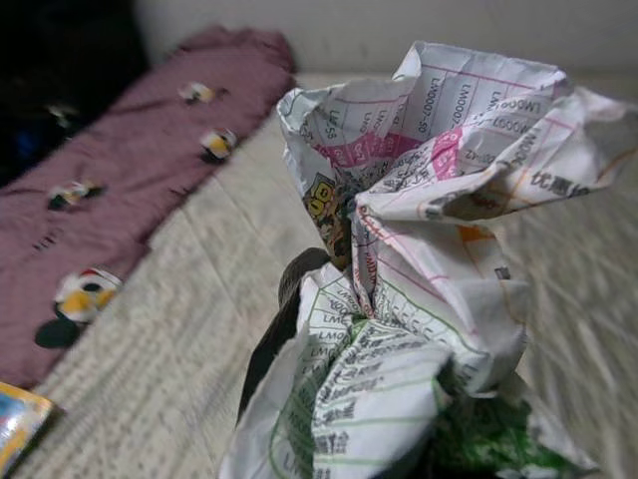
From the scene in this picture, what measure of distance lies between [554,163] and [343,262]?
42mm

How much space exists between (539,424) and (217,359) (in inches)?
19.57

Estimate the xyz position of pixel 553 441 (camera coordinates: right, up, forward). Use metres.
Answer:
(0.037, -0.032, 0.064)

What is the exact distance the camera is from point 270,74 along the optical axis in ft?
3.733

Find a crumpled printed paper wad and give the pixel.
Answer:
[419, 259]

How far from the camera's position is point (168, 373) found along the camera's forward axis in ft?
1.675

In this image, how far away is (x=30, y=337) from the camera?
0.560 metres

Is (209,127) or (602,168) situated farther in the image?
(209,127)

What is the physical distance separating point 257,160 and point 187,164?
15.0 centimetres

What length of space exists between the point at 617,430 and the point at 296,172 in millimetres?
487

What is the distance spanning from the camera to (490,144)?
0.078 metres

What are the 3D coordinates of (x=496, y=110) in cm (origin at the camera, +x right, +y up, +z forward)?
(3.4, 2.4, 7.7)

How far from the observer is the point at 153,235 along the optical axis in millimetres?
733

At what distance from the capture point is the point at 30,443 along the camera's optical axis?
457mm

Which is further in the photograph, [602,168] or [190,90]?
[190,90]

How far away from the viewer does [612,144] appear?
0.062 meters

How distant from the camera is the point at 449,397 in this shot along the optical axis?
6.1 centimetres

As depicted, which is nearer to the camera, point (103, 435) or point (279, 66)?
point (103, 435)
